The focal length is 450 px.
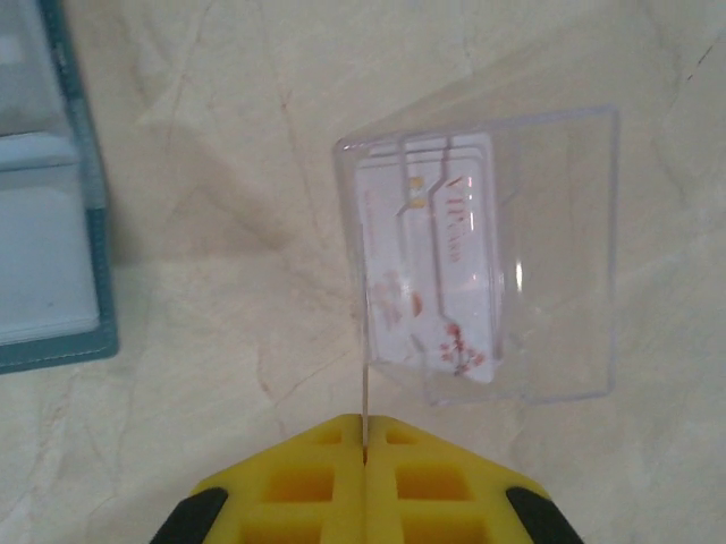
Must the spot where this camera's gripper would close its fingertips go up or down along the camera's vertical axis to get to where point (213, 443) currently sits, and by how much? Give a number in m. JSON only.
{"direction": "down", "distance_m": 0.047}

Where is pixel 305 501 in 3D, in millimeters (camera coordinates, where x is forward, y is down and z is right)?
(73, 37, -9)

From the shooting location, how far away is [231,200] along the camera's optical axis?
0.186m

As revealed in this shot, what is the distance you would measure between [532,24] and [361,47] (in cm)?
7.4

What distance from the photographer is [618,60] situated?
0.644ft

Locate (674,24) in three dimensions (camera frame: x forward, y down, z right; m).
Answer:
(0.196, -0.111, 0.140)

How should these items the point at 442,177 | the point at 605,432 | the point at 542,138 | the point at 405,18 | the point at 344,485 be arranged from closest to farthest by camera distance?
the point at 344,485, the point at 442,177, the point at 405,18, the point at 542,138, the point at 605,432

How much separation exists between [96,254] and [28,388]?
0.076 m

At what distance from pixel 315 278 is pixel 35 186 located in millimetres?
111

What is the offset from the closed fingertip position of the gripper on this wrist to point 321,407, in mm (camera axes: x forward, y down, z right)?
(124, 30, -19)

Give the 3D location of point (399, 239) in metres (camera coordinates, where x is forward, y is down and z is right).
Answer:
(0.180, -0.014, 0.017)

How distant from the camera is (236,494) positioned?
0.204ft

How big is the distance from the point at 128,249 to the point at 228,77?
8.1 cm

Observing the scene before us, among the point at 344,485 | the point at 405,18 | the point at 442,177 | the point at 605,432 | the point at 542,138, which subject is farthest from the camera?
the point at 605,432

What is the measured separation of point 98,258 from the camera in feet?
0.551

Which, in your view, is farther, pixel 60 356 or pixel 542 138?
pixel 542 138

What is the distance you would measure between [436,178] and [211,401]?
0.142m

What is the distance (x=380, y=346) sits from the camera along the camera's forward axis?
0.205 metres

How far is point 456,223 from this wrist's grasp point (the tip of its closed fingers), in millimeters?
91

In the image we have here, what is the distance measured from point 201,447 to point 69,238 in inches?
4.42

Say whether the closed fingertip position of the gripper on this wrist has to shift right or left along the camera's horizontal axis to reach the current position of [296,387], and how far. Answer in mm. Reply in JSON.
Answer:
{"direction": "left", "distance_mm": 30}

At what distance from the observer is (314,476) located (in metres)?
0.071

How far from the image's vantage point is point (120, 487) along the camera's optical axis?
0.691ft

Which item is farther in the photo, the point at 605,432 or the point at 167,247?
the point at 605,432

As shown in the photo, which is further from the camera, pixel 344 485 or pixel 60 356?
pixel 60 356

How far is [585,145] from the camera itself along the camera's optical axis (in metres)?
0.204

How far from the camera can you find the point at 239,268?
0.635 ft
